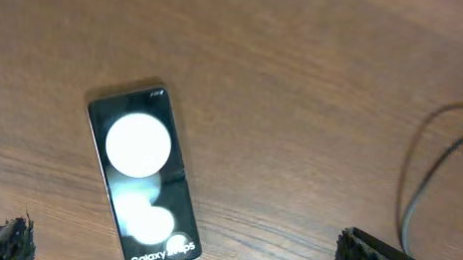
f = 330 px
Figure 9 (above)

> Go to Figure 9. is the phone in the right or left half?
left
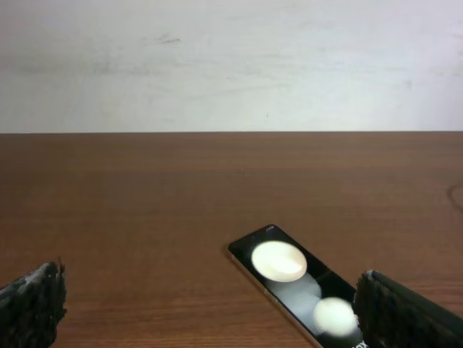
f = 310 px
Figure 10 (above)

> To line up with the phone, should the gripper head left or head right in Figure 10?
right
